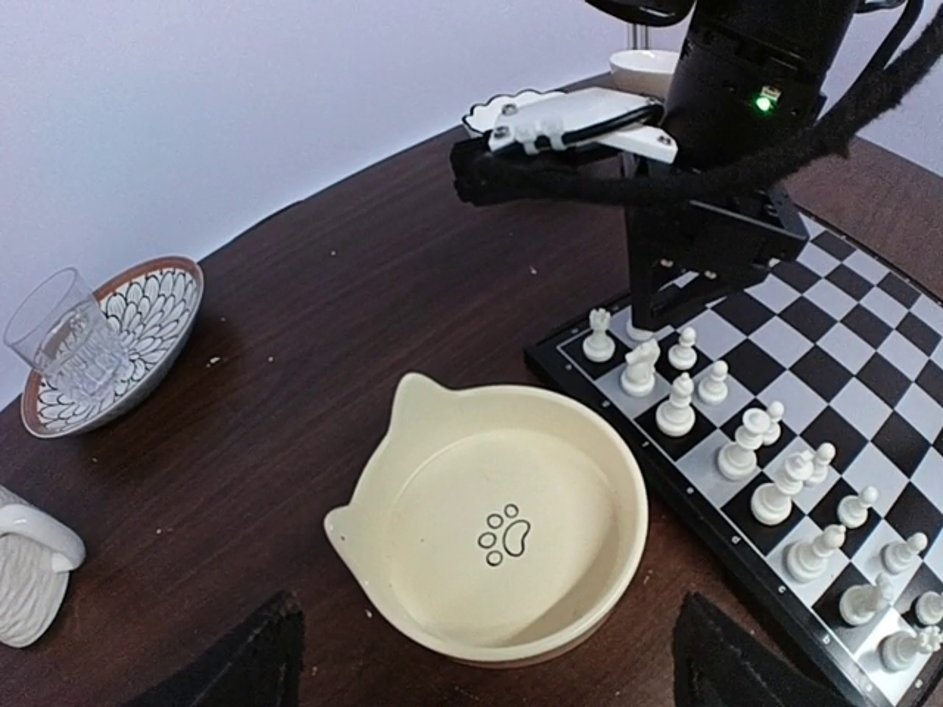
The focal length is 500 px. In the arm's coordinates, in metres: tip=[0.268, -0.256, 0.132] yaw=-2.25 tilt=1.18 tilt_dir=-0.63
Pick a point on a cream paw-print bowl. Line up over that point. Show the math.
Cream paw-print bowl: at (489, 530)
Where the gripper would land: (527, 686)
Gap right in the image ≈ -0.015 m
Gap up in the image ≈ 0.071 m
Image right, in the arm's axes = (cos(yaw), sin(yaw)) = (cos(-2.25), sin(-2.25)) = (-0.628, -0.778)
Image up, in the arm's axes = (-sin(yaw), cos(yaw)) = (0.778, -0.628)
Move = gap right * image right + gap up * image up = -0.015 * (-0.628, -0.778) + 0.071 * (0.778, -0.628) = (0.065, -0.033) m
Target = tip + move = (0.268, -0.256) + (0.065, -0.033) = (0.333, -0.289) m
Length of the move = sqrt(0.065^2 + (-0.033)^2) = 0.073 m
Already lined up (within 0.02 m)? 0.073 >= 0.02, so no
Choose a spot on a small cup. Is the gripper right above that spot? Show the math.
Small cup: at (61, 332)
Where the gripper would land: (527, 686)
Gap right in the image ≈ -0.325 m
Gap up in the image ≈ 0.181 m
Image right, in the arm's axes = (cos(yaw), sin(yaw)) = (cos(-2.25), sin(-2.25)) = (-0.628, -0.778)
Image up, in the arm's axes = (-sin(yaw), cos(yaw)) = (0.778, -0.628)
Move = gap right * image right + gap up * image up = -0.325 * (-0.628, -0.778) + 0.181 * (0.778, -0.628) = (0.345, 0.139) m
Target = tip + move = (0.268, -0.256) + (0.345, 0.139) = (0.613, -0.117) m
Length of the move = sqrt(0.345^2 + 0.139^2) = 0.372 m
Lined up (within 0.02 m)? 0.372 >= 0.02, so no
